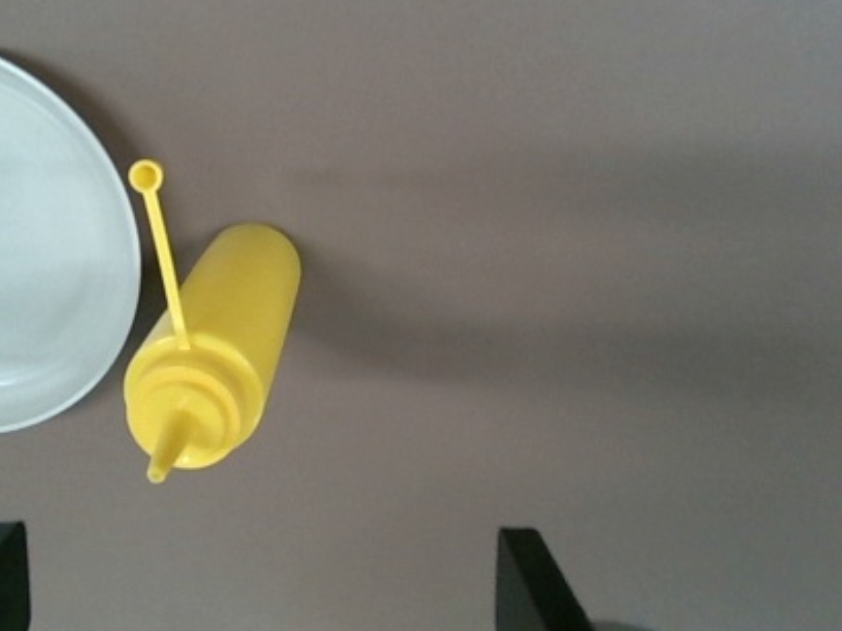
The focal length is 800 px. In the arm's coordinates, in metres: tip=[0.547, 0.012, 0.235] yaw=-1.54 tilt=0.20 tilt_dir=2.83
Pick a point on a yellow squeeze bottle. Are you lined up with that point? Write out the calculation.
Yellow squeeze bottle: pixel (199, 379)
Going straight down, the gripper lands at: (326, 231)
Error right in the picture: about -0.033 m
Error up in the picture: about -0.008 m
Picture right, in the arm's axes = (cos(yaw), sin(yaw)) = (cos(-1.54), sin(-1.54)) = (0.031, -1.000)
Picture up, in the arm's axes = (-sin(yaw), cos(yaw)) = (1.000, 0.031)
Move = error right * picture right + error up * picture up = -0.033 * (0.031, -1.000) + (-0.008) * (1.000, 0.031) = (-0.009, 0.033) m
Target = tip + move = (0.547, 0.012) + (-0.009, 0.033) = (0.538, 0.045) m
Distance to move = sqrt((-0.009)^2 + 0.033^2) = 0.034 m
Lined up (within 0.02 m)? 0.034 >= 0.02, so no
